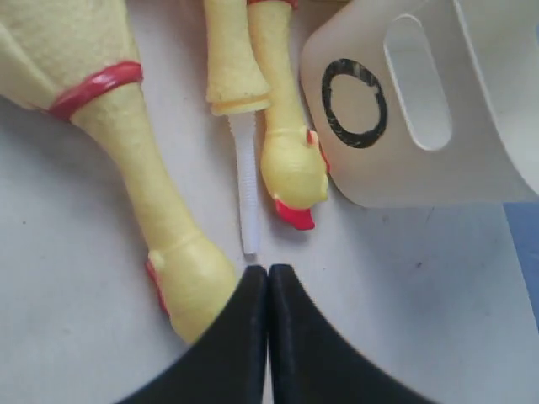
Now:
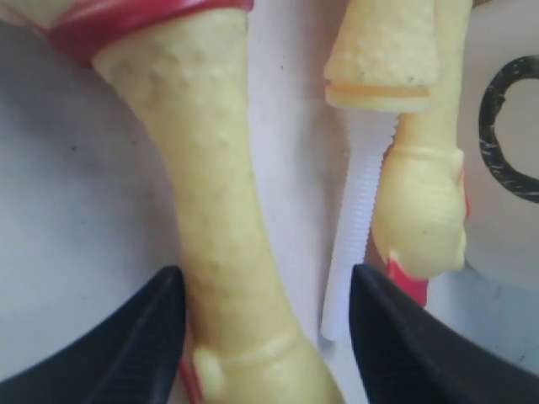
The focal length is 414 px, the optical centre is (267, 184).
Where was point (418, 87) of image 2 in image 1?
[252, 96]
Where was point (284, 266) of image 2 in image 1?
[208, 215]
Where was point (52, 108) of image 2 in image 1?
[55, 148]
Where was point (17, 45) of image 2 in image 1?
[32, 121]
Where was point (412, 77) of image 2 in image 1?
[246, 92]
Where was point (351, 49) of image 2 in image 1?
[212, 83]
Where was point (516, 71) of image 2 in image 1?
[331, 71]
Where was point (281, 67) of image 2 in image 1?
[182, 100]
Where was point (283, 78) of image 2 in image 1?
[185, 106]
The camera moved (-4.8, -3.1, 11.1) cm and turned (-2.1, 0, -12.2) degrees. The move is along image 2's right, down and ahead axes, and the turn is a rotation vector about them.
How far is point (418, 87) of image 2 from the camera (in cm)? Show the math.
Same point in image 1: (252, 96)
Lens distortion: small
Without the rotation = (252, 96) rotated by (2.1, 0, 12.2) degrees = (273, 79)
Shift in x = 273 - 418 = -145 px
Pixels from centre = 273 - 267 = 6 px
Depth = (focal length × move right - pixels from centre × move ahead) / shift = (414 × (-4.8) - 6 × 11.1) / (-145) = (-1987.2 - 66.6) / (-145) = -2053.8 / (-145) = 14.2 cm
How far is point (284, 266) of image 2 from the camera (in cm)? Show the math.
Same point in image 1: (208, 215)
Lens distortion: small
Without the rotation = (208, 215) rotated by (2.1, 0, 12.2) degrees = (204, 187)
Shift in x = 204 - 284 = -80 px
Pixels from centre = 204 - 267 = -63 px
Depth = (focal length × move right - pixels from centre × move ahead) / shift = (414 × (-4.8) - (-63) × 11.1) / (-80) = (-1987.2 - (-699.3)) / (-80) = -1287.9 / (-80) = 16.1 cm
